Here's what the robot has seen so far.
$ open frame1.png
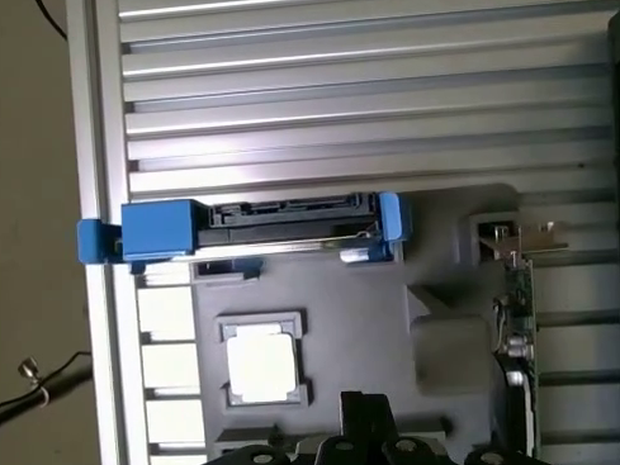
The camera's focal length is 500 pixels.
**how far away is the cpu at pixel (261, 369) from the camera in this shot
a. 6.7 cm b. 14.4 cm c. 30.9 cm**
c

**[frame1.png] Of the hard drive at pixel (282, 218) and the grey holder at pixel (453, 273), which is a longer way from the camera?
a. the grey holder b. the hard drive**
a

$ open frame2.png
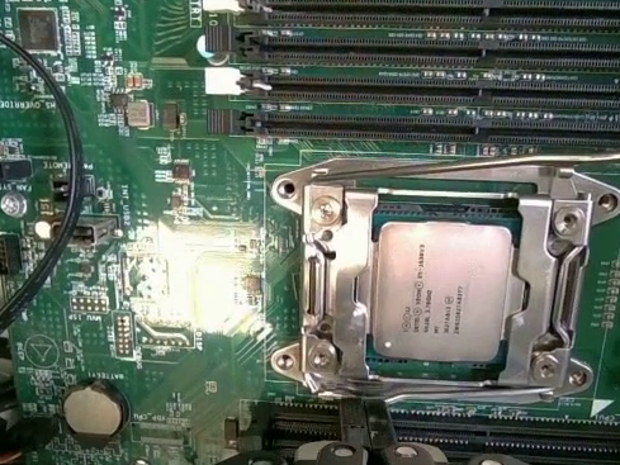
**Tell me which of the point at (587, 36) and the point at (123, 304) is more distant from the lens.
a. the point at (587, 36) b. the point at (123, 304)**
b

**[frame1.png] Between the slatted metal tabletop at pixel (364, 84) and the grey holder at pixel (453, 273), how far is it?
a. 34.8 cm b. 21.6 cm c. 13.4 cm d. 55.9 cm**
c

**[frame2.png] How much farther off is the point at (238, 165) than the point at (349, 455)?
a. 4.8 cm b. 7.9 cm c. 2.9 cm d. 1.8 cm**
a

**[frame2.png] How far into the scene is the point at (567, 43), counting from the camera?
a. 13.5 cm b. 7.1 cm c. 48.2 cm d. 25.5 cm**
a

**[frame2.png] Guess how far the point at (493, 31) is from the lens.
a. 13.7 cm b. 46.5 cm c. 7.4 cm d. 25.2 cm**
a

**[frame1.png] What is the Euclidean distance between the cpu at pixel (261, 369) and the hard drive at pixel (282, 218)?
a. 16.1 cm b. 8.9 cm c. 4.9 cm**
a

